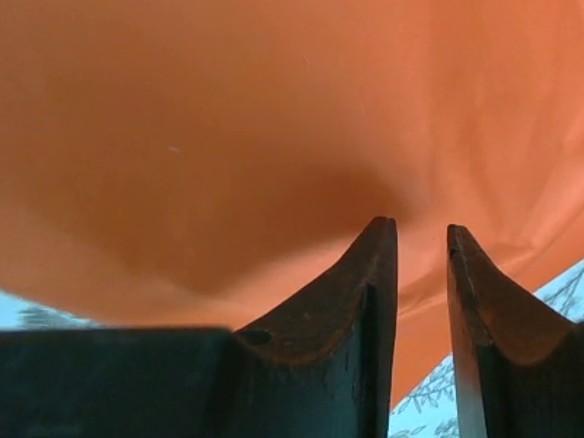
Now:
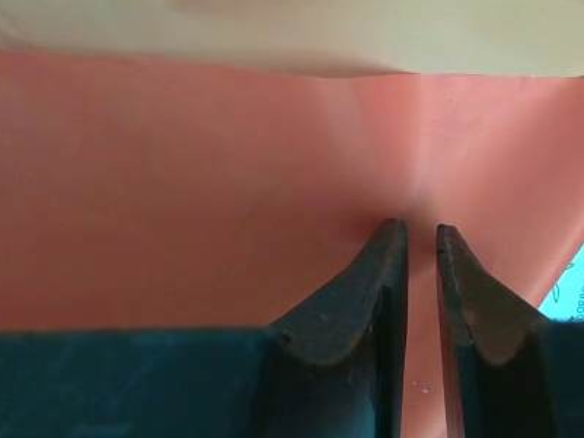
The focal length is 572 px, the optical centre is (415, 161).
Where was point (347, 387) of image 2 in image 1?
on the gripper
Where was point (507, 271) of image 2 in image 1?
out of view
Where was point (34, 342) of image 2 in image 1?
on the gripper
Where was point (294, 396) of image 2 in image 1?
on the gripper
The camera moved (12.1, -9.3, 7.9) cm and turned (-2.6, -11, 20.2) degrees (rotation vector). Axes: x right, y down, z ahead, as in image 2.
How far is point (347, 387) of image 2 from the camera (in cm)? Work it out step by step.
Same point in image 1: it moves with the camera, so can't triangulate
Depth by eye ≈ 5.2 cm
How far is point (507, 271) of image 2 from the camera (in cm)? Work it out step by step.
Same point in image 1: out of view, so can't triangulate
Depth by eye ≈ 16.4 cm
